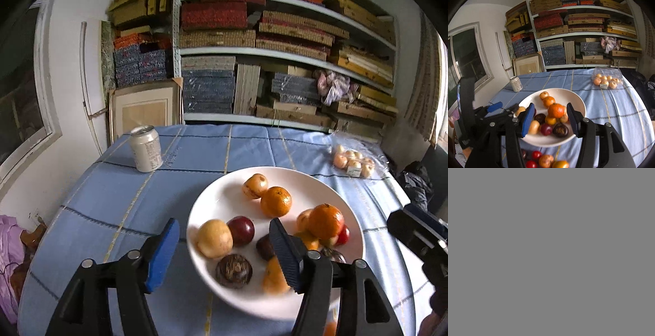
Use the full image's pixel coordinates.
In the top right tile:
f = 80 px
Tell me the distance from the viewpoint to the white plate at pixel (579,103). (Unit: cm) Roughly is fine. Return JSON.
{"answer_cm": 26}
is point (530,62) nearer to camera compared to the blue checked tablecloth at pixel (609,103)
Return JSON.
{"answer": false}
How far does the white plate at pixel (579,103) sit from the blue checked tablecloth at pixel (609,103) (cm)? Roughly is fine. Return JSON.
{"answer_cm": 14}
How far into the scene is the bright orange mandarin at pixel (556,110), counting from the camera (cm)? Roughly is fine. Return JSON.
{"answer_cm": 20}
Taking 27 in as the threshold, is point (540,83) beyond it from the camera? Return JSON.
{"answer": false}
